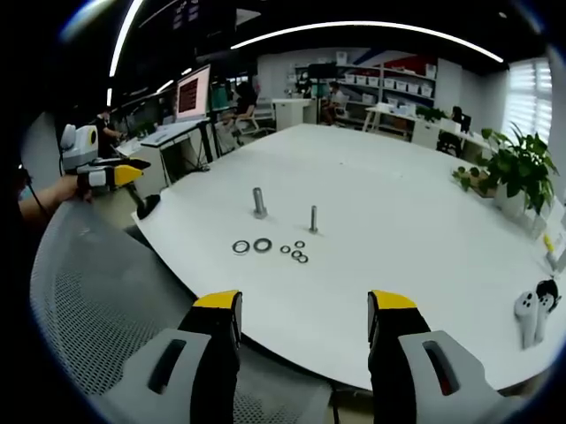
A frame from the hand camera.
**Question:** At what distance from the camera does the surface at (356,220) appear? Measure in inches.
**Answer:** Approximately 15.6 inches.

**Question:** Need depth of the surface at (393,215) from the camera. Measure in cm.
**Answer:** Approximately 40.6 centimetres.

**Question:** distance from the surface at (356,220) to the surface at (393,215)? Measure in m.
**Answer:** Approximately 0.099 metres.

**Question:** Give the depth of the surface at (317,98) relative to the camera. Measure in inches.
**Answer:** Approximately 139.5 inches.

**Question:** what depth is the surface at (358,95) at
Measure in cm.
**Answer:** Approximately 443.4 centimetres.

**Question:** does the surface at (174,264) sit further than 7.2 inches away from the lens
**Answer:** Yes.

